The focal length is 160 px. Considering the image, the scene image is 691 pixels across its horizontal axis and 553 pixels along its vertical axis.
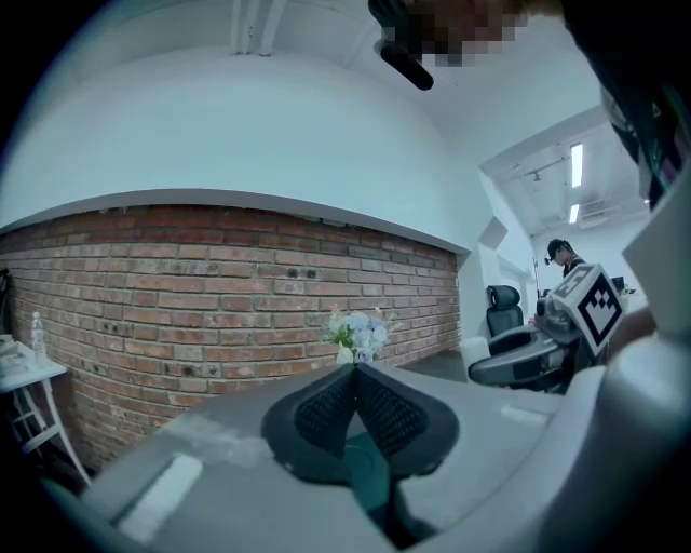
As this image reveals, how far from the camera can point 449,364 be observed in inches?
26.52

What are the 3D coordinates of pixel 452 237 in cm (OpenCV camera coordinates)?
(62.9, -25.6, 86.5)

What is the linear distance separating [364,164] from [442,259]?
2.481ft

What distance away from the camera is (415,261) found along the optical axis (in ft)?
2.84

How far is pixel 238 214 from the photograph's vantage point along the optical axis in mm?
515

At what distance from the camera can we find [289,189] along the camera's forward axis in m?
0.48

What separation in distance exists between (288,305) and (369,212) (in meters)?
0.47

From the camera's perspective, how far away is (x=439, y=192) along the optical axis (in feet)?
2.90

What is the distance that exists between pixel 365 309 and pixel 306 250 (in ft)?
1.14

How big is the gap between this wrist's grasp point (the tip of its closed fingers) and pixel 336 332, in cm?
28.7

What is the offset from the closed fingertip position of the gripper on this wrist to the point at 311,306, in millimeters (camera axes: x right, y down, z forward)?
(-144, 46, 485)

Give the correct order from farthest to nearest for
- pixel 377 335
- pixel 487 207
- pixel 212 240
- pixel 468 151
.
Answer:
pixel 468 151 → pixel 487 207 → pixel 212 240 → pixel 377 335

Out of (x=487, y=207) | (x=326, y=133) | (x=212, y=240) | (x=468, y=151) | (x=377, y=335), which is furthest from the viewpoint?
(x=468, y=151)

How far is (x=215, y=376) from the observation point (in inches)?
16.15

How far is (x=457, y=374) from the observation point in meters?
0.56

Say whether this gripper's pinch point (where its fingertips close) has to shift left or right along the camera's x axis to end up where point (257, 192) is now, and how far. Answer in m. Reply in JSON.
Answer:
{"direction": "left", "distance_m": 0.287}

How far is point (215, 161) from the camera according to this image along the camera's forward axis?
375 millimetres

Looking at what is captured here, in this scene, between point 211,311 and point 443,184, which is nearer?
point 211,311

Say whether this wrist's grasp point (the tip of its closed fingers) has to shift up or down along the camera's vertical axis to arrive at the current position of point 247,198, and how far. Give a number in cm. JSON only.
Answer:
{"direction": "up", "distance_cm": 31.7}

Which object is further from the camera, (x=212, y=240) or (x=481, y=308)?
(x=481, y=308)

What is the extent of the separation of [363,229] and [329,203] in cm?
25.0

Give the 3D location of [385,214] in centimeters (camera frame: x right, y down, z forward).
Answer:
(15.8, -27.1, 64.0)

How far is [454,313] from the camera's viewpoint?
0.97 meters

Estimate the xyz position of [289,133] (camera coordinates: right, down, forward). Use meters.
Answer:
(-0.232, -0.585, 0.501)

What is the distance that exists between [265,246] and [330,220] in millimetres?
282

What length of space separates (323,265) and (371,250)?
250 millimetres

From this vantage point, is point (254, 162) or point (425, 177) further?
point (425, 177)
